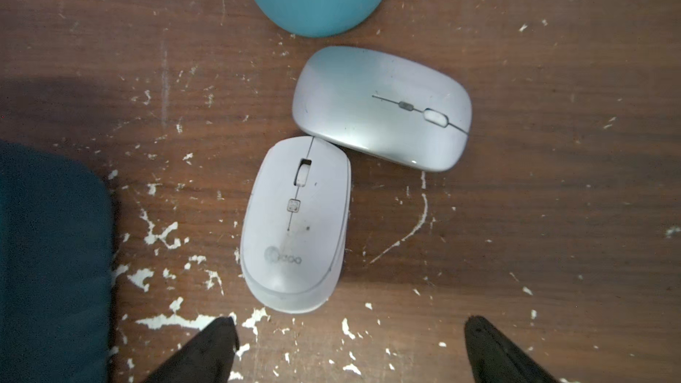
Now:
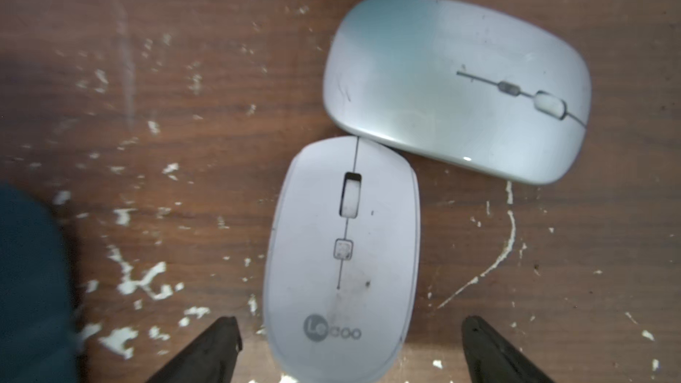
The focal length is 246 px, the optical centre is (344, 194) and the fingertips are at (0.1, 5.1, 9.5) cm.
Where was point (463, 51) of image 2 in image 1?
[377, 82]
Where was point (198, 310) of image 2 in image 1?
[198, 257]
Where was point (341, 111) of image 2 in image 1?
[302, 119]
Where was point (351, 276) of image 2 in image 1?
[297, 222]
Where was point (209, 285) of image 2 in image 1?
[207, 240]
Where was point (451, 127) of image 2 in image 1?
[371, 130]
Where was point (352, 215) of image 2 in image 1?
[302, 185]
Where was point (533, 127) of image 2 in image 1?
[424, 131]
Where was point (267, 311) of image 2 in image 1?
[242, 246]
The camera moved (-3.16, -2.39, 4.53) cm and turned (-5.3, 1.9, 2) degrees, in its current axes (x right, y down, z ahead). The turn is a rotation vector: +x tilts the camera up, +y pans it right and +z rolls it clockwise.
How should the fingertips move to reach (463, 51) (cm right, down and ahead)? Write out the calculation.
Same point in image 1: (377, 82)
Lens distortion: small
Corrected for the turn = (377, 82) rotated by (5.3, -1.9, -2) degrees = (366, 53)
Disparity in x = 366 − 463 = -97 px
Pixels from centre = 366 − 344 = 22 px
Depth = (focal length × move right − pixels from centre × move ahead) ÷ disparity = (246 × (-3.16) − 22 × 4.53) ÷ (-97) = (-777.36 − 99.66) ÷ (-97) = -877.02 ÷ (-97) = 9.0 cm
Right of the camera ≈ 4.3 cm
Down from the camera ≈ -4.9 cm
Offset = (right, down, depth) − fingertips = (4.3, -4.9, 9.0) − (0.1, 5.1, 9.5) = (4.2, -10.0, -0.5) cm
Between the fingers? no
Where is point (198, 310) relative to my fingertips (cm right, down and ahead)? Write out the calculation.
Same point in image 1: (198, 257)
Lens distortion: small
Corrected for the turn = (198, 257) rotated by (5.3, -1.9, -2) degrees = (192, 239)
Disparity in y = 239 − 310 = -71 px
Pixels from centre = 239 − 194 = 45 px
Depth = (focal length × move down − pixels from centre × move ahead) ÷ disparity = (246 × (-2.39) − 45 × 4.53) ÷ (-71) = (-587.94 − 203.85) ÷ (-71) = -791.79 ÷ (-71) = 11.2 cm
Right of the camera ≈ -6.7 cm
Down from the camera ≈ 4.9 cm
Offset = (right, down, depth) − fingertips = (-6.7, 4.9, 11.2) − (0.1, 5.1, 9.5) = (-6.8, -0.2, 1.7) cm
Between the fingers? no
